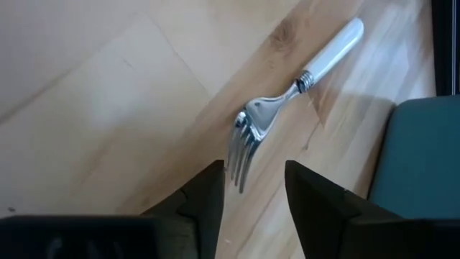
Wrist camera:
Estimate the straight-line distance from the gripper tips to the tines @ 241,152. I estimate 16 mm.
